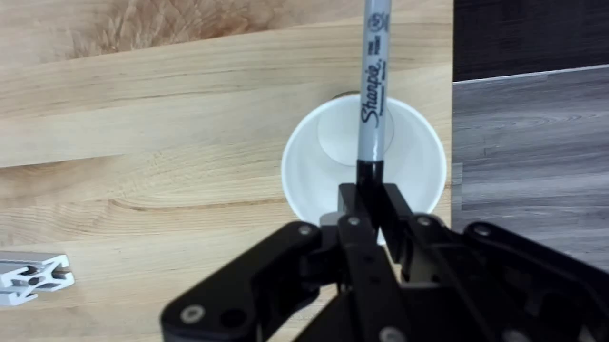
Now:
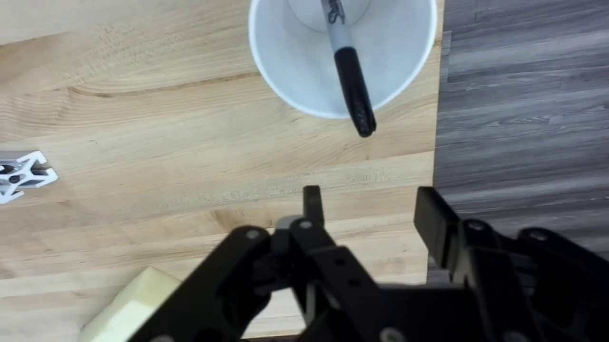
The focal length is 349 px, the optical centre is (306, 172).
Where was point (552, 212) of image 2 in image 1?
out of view
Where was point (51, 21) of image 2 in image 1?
[111, 145]
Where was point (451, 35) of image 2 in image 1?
[462, 167]
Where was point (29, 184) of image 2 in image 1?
[46, 287]
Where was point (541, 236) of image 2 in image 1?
on the gripper
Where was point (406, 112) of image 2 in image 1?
hidden
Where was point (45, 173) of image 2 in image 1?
[64, 277]
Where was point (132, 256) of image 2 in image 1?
out of view
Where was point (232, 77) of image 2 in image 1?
[257, 202]
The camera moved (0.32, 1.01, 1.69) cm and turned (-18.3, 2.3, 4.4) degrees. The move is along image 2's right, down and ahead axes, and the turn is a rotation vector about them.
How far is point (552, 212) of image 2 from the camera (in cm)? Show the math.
Match in image 1: out of view, so can't triangulate
Depth by eye: about 161.5 cm
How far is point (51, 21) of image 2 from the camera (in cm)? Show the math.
Match in image 1: (111, 145)
Lens distortion: small
With the camera's turn undone = (111, 145) rotated by (18.3, -2.3, -4.4) degrees = (70, 42)
Parallax in y = 42 - 21 = 21 px
Pixels from centre = 42 - 172 = -130 px
Depth = (focal length * move down - pixels from centre * move ahead) / parallax = (349 * 1.01 - (-130) * 1.69) / 21 = (352.49 - (-219.7)) / 21 = 572.19 / 21 = 27.2 cm
